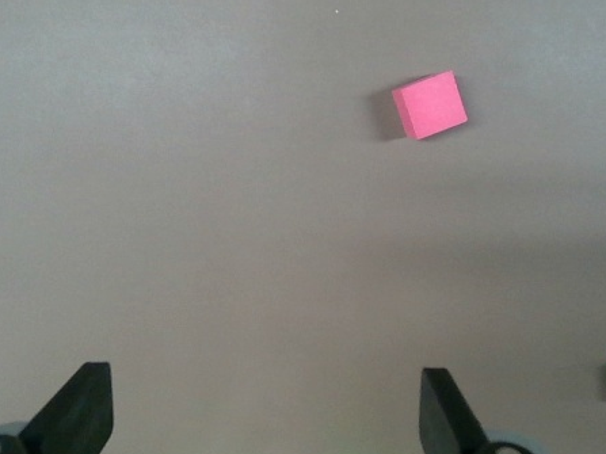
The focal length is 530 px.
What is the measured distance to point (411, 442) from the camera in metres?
0.726

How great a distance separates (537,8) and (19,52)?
0.615 metres

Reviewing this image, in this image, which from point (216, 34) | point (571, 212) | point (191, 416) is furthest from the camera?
point (191, 416)

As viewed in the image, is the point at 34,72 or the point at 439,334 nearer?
the point at 34,72

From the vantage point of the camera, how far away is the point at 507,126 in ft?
2.067

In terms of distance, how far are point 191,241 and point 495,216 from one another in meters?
0.381

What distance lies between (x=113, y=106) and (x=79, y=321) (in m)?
0.284

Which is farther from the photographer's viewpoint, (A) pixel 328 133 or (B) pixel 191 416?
(B) pixel 191 416

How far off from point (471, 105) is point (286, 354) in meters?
0.392

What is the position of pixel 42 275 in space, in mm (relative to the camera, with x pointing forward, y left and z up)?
(675, 335, -62)

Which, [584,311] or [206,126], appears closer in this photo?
[206,126]

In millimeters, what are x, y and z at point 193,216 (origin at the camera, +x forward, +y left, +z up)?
(657, 137, 14)

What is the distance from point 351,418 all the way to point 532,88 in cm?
48.1

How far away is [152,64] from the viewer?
0.615 metres

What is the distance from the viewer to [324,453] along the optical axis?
73.1cm

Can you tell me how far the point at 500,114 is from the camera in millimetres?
627

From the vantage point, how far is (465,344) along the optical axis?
2.278 ft

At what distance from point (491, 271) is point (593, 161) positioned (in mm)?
182

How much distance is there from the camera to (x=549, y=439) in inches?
28.55

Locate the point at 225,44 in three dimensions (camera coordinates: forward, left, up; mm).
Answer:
(609, 91, 217)

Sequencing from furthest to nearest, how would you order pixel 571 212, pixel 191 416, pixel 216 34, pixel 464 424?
pixel 191 416, pixel 571 212, pixel 216 34, pixel 464 424

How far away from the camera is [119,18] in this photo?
1.978 ft

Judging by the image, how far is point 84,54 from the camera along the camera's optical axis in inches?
24.11
